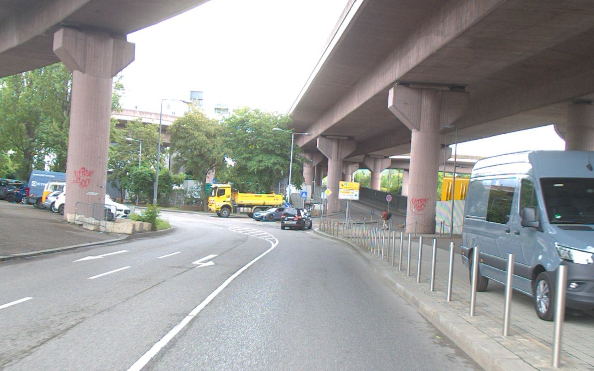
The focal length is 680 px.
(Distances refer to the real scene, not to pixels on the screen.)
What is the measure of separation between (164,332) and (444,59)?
110ft

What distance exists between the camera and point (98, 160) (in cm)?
3437

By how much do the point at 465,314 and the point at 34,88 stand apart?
65767 mm

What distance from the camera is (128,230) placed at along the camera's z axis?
29749mm

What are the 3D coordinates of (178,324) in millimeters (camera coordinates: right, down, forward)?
(-1518, 1694, 8590)

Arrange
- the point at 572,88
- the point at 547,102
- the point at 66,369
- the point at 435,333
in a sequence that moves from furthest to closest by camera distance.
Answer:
the point at 547,102 → the point at 572,88 → the point at 435,333 → the point at 66,369

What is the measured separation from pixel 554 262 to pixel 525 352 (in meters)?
3.60

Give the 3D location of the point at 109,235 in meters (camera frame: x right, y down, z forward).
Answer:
(-8.05, 2.04, 28.91)

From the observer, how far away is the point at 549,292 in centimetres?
1005

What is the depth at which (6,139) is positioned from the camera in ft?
249

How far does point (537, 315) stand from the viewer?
10178mm

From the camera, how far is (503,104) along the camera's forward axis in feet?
210

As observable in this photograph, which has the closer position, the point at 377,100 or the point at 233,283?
the point at 233,283

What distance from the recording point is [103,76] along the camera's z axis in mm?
34545

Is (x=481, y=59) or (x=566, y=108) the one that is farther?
(x=566, y=108)

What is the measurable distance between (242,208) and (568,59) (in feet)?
122

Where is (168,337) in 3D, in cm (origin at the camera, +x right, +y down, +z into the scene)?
(-151, 169, 787)

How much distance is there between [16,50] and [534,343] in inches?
1556

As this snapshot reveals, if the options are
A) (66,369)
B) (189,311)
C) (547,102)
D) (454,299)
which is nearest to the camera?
(66,369)

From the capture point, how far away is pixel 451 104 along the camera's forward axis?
156ft

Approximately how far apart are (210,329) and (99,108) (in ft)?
92.0

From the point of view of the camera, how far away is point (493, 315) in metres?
9.16

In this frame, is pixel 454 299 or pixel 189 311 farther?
pixel 454 299
